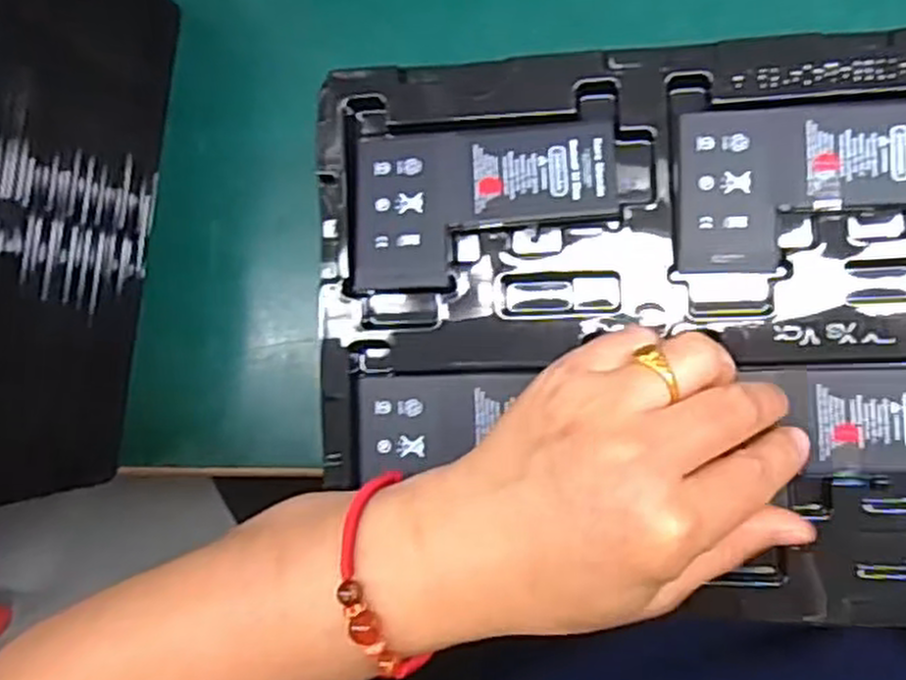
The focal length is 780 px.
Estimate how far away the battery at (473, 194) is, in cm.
30.8
